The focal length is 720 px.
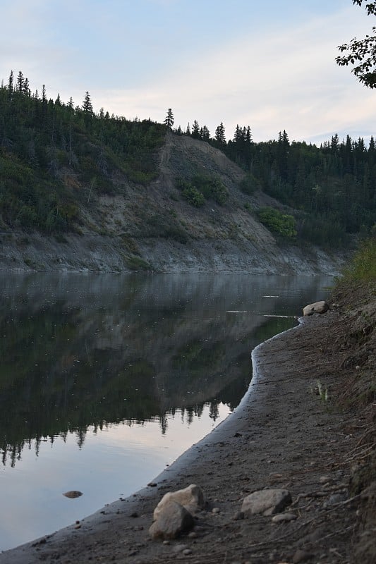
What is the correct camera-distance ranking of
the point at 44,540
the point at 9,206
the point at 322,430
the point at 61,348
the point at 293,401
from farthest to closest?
1. the point at 9,206
2. the point at 61,348
3. the point at 293,401
4. the point at 322,430
5. the point at 44,540

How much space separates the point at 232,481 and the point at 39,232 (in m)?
69.4

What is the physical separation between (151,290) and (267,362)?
103ft

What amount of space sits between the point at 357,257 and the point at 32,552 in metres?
30.1

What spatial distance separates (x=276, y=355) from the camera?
19.5m

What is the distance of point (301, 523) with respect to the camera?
6070mm

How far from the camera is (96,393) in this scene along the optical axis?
14852 millimetres

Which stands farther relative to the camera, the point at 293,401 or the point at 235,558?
the point at 293,401

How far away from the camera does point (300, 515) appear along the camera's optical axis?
6.32m

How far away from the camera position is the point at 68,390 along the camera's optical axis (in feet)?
49.1

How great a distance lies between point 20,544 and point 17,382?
8857mm

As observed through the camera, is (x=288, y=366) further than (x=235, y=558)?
Yes

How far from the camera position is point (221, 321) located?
30688 mm

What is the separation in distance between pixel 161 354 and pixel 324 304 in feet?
41.6

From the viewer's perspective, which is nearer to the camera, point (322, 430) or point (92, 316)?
point (322, 430)

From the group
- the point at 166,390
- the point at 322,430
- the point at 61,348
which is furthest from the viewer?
the point at 61,348

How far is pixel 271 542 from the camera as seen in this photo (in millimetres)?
5867

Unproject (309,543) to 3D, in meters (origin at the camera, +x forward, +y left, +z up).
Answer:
(5.60, -0.94, -2.04)

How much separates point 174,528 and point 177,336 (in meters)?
18.6

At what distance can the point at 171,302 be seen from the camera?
40.6 meters

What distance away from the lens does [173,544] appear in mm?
6367

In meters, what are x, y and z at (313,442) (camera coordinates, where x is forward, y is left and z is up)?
(9.62, -1.68, -2.15)

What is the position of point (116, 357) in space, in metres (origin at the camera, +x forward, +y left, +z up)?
(19.77, 1.98, -2.06)
